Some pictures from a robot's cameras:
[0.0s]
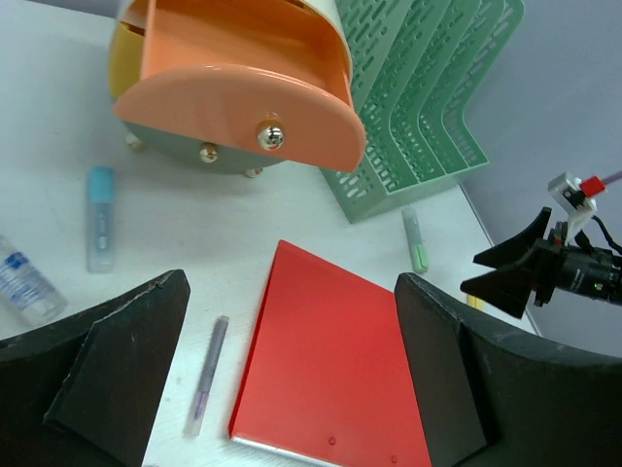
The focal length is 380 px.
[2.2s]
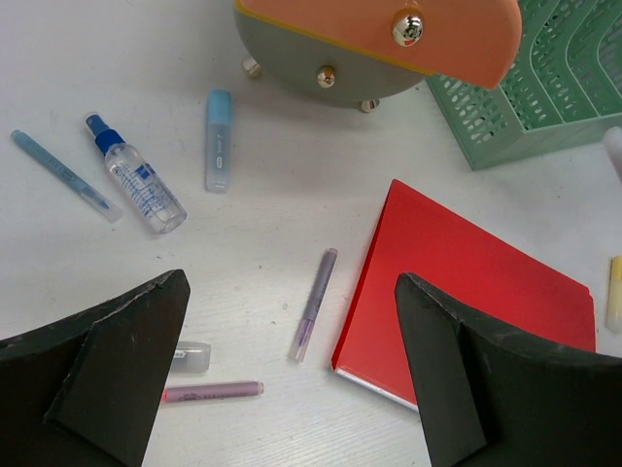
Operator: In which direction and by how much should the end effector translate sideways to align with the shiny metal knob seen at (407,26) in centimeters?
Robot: right 7.3 cm
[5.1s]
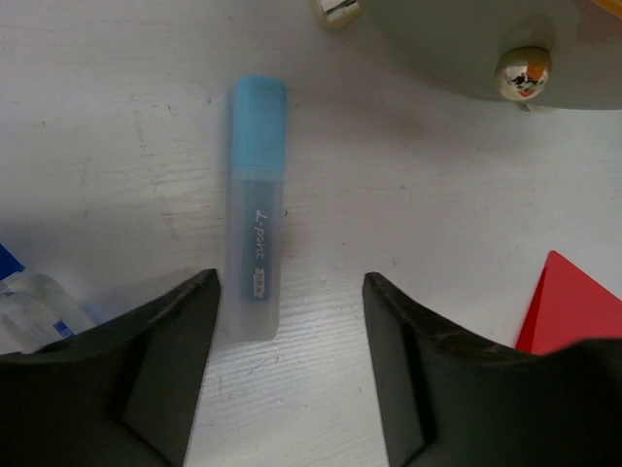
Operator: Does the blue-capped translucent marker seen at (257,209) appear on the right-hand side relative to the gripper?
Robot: no
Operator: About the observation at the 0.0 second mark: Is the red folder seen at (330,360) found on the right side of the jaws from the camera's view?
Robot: yes
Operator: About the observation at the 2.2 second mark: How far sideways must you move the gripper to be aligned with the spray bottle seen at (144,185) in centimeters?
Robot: left 13.9 cm
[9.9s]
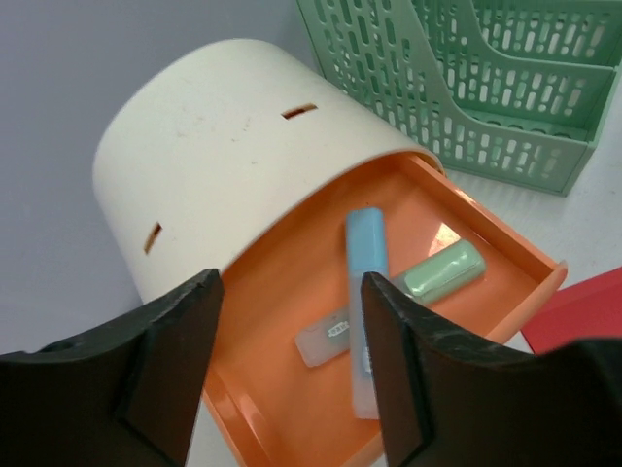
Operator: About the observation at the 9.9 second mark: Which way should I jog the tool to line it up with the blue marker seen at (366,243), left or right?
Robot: right
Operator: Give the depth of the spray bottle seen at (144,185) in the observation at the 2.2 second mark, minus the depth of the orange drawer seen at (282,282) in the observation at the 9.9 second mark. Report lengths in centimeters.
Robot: 9.4 cm
